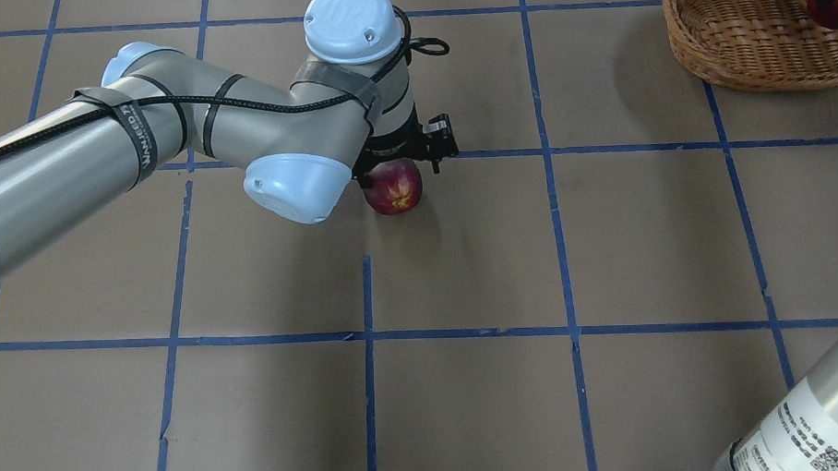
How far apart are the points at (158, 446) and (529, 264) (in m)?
0.494
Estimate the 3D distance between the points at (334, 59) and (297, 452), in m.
0.471
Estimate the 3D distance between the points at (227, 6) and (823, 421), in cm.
87.2
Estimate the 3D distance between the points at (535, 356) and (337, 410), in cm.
24.3
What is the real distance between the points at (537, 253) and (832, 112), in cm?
45.7
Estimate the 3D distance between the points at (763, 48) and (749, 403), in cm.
48.2
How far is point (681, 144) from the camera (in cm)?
86.7
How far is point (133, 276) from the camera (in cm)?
83.3
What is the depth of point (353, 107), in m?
0.513
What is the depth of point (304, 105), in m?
0.501
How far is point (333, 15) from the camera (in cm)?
51.6
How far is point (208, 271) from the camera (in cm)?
83.0
